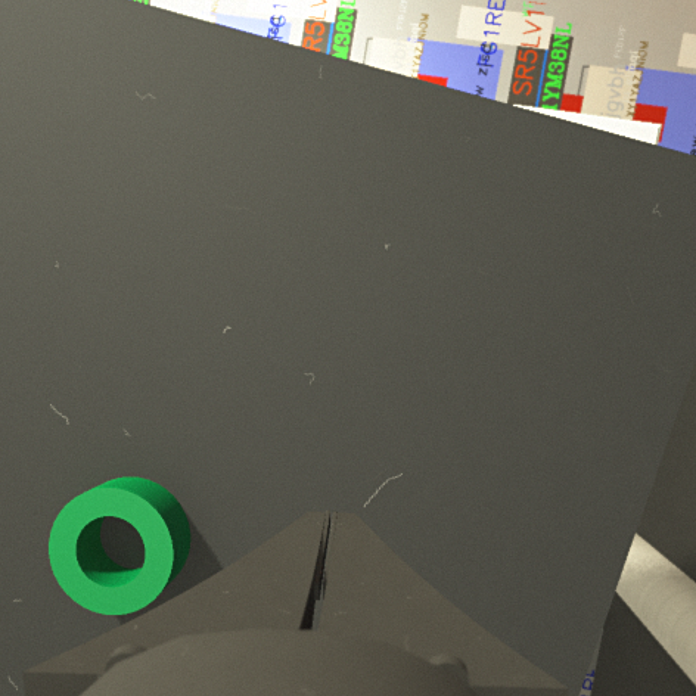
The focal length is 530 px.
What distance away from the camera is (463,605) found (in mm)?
235

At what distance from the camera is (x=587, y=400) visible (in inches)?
8.97

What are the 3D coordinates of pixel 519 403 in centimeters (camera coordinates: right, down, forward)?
(7.7, 2.5, 23.1)

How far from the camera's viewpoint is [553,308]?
22.9 centimetres

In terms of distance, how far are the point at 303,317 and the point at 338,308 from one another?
0.02 m

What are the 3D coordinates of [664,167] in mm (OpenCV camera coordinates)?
(136, -77, 223)

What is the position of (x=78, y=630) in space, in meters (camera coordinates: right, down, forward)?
(-0.130, 0.137, 0.255)

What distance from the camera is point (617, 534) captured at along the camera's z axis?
0.23 meters

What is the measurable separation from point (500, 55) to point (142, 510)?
0.87 m

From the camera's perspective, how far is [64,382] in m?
0.25

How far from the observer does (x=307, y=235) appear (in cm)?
24.0

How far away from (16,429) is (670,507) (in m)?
0.77

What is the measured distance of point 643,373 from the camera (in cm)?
22.5

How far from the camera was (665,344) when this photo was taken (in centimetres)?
22.4

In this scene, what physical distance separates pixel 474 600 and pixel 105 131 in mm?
274

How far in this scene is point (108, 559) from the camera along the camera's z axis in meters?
0.25
